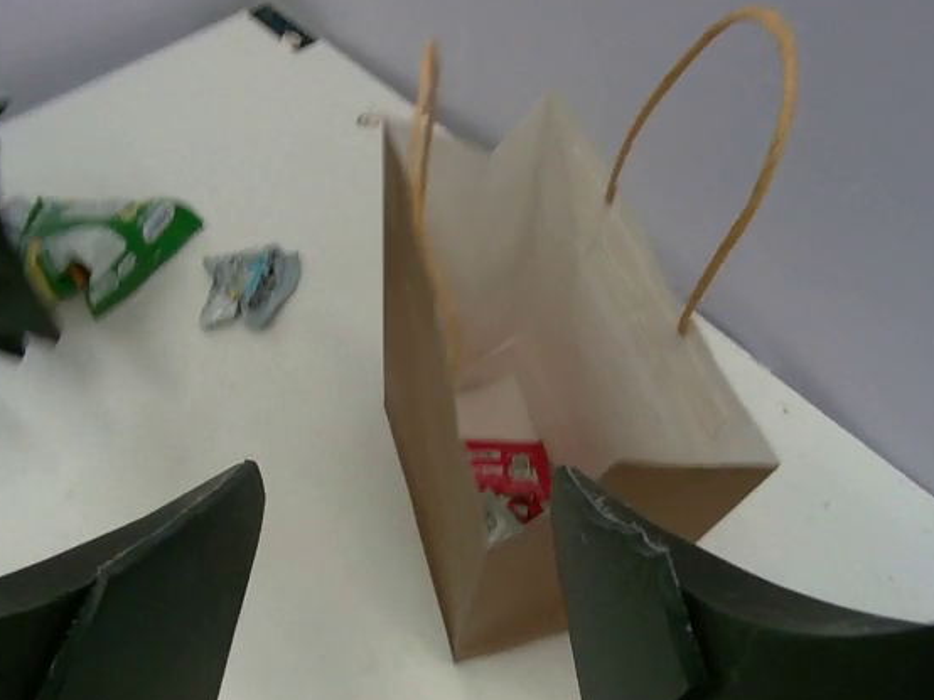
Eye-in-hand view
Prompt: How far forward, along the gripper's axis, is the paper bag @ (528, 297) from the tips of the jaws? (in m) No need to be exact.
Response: 0.25 m forward.

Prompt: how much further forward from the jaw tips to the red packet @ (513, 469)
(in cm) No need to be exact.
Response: About 19 cm.

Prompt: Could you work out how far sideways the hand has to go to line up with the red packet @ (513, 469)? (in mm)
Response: 63 mm to the right.

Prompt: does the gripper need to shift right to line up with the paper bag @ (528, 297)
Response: yes

